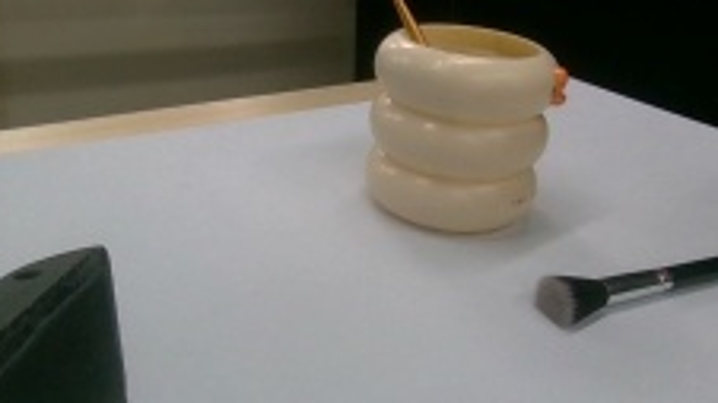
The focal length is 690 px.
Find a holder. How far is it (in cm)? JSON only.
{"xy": [459, 131], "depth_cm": 35.9}
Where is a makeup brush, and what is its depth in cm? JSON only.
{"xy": [640, 284], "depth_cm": 34.0}
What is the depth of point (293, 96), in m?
0.64
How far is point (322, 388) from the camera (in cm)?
26.4
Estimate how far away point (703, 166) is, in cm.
53.1
